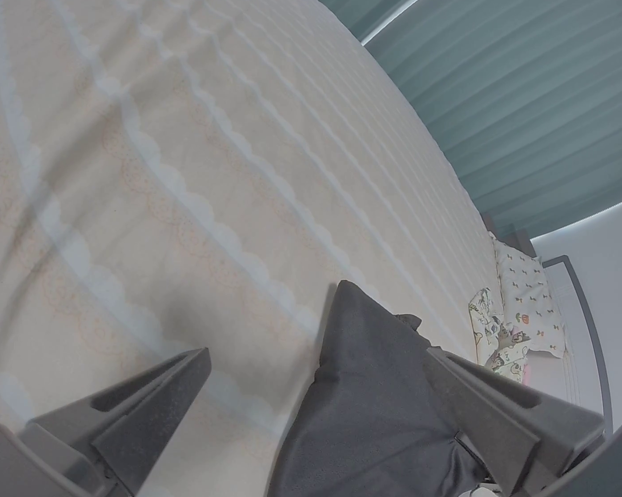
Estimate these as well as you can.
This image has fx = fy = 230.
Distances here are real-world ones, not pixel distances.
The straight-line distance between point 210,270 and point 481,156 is 169.2 centimeters.
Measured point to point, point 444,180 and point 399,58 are 92.6 centimeters apart.
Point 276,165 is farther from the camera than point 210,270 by 7.0 centimeters.
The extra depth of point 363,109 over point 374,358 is 25.5 centimeters.
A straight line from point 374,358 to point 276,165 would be 19.4 centimeters long.
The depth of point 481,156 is 120.8 centimeters.
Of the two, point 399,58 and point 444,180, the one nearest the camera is point 444,180.
